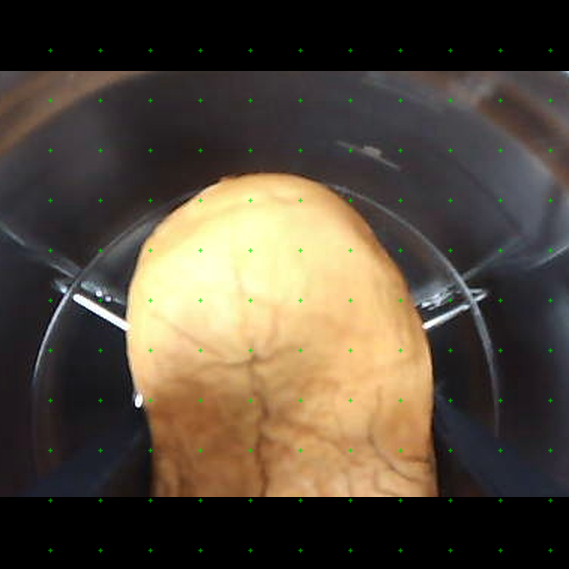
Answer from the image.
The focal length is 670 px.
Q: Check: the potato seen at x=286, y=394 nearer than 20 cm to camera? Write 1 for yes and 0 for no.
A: 1
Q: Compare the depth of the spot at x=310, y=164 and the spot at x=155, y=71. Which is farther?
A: The spot at x=310, y=164
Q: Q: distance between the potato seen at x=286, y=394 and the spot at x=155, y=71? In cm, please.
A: Around 5.9 cm
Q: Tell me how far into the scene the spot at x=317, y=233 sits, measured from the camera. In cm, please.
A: Around 10.9 cm
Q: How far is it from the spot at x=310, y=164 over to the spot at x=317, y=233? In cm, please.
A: Around 3.5 cm
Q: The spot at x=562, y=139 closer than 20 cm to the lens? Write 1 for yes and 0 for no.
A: 1
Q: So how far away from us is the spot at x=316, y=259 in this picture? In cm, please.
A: Around 10.8 cm
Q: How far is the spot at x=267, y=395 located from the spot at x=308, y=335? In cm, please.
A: Around 1.1 cm
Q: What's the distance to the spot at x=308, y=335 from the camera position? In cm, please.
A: Around 10.6 cm
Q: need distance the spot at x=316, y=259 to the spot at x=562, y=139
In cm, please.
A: Around 4.6 cm
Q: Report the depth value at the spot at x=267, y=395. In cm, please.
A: Around 10.6 cm
